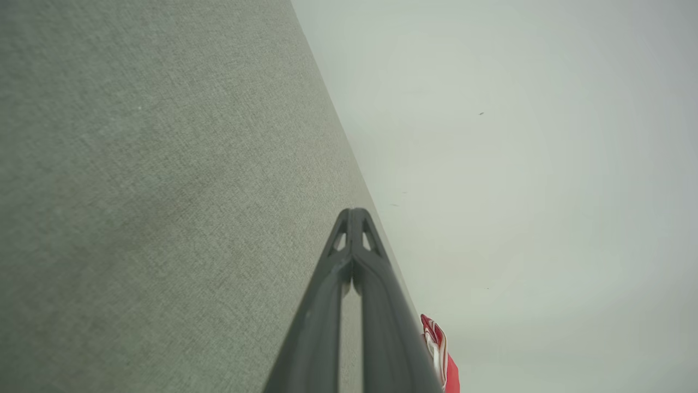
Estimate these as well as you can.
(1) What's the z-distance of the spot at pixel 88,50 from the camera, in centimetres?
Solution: 10.4 centimetres
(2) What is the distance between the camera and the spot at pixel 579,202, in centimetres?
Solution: 57.9 centimetres
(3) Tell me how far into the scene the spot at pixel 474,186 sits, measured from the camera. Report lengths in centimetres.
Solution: 62.2 centimetres
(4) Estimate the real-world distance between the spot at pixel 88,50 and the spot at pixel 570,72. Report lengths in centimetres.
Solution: 62.4 centimetres
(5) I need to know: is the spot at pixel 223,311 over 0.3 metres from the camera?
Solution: No
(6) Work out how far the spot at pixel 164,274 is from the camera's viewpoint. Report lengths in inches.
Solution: 4.8 inches
